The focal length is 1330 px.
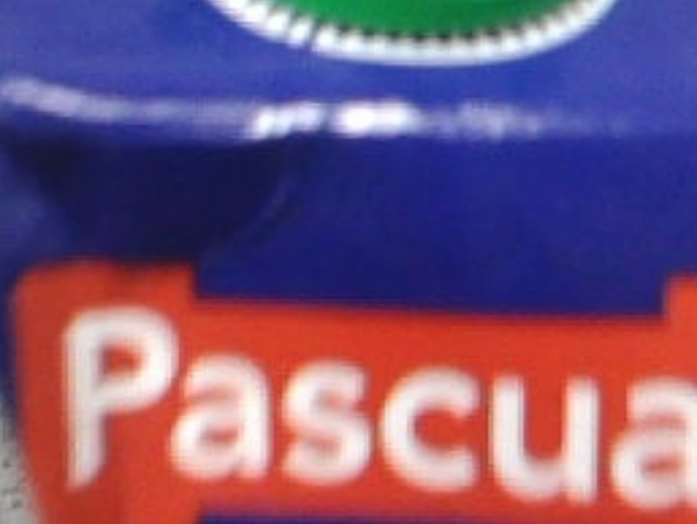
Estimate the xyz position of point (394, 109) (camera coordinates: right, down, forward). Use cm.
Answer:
(0.3, -0.9, 7.6)

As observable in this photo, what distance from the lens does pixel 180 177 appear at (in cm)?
7.7

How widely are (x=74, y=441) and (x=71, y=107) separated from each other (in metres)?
0.021

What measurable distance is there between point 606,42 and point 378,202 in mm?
18

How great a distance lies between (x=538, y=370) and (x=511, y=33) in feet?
0.067

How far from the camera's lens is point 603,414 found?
8.1 cm

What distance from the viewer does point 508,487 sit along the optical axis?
3.25 inches

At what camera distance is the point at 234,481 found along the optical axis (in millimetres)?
83

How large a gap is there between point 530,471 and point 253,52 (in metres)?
0.030

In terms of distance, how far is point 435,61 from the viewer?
0.260 feet

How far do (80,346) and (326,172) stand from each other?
1.9 cm

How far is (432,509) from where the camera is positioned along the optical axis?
83 mm

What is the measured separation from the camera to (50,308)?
8.0 cm

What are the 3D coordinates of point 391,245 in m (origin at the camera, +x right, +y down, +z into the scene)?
(0.003, -0.001, 0.078)

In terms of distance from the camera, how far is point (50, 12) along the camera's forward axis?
81 mm

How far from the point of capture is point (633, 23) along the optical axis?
0.082 m

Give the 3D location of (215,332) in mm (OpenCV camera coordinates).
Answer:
(-8, 4, 80)
